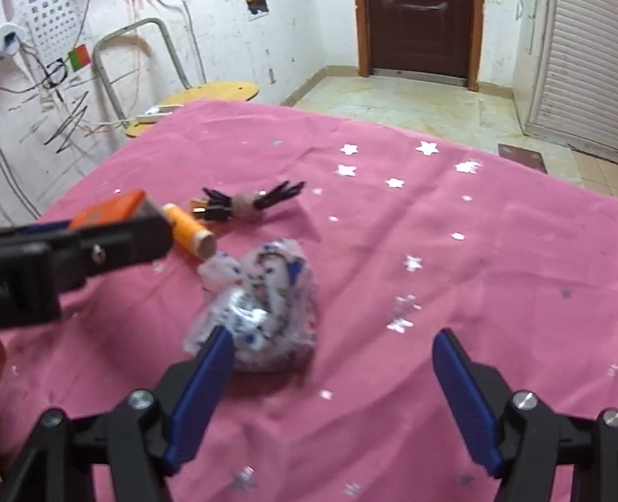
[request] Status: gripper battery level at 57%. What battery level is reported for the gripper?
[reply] 57%.
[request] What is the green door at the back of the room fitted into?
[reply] The door is dark brown, not green, and is set in a wooden frame.
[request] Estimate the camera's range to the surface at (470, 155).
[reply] 23.0 centimetres
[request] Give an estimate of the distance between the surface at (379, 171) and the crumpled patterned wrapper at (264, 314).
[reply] 14.2 centimetres
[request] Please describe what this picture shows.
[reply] A robot's gripper is positioned over a cloth-covered table holding a crumpled plastic bag, an orange cylindrical object and a bundled black cable, with a chair and a door in the background.
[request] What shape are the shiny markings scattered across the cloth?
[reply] Mostly stars.
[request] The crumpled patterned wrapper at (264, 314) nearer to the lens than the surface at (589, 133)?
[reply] yep
